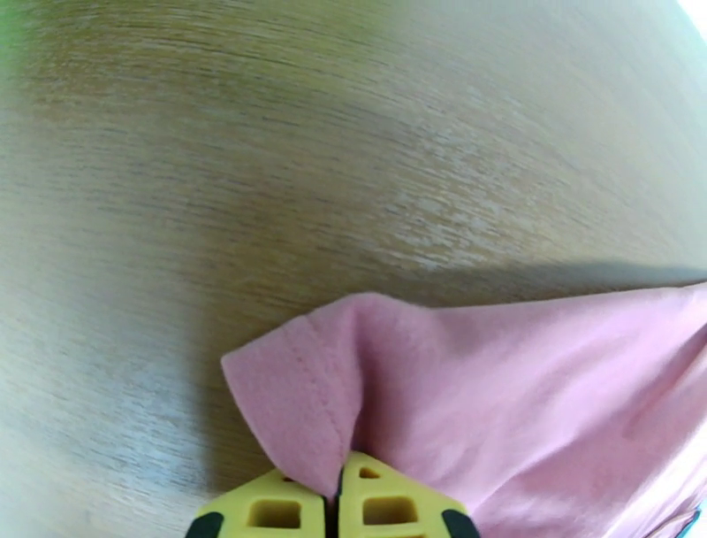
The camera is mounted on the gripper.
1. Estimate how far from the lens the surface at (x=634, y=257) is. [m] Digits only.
0.104
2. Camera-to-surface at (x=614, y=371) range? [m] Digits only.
0.105
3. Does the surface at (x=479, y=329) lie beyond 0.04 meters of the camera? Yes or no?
Yes
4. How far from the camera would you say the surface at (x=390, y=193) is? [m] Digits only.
0.085
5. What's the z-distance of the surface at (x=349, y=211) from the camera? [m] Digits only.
0.084
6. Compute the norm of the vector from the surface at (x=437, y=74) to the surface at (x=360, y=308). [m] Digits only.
0.063
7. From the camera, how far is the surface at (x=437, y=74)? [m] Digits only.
0.083
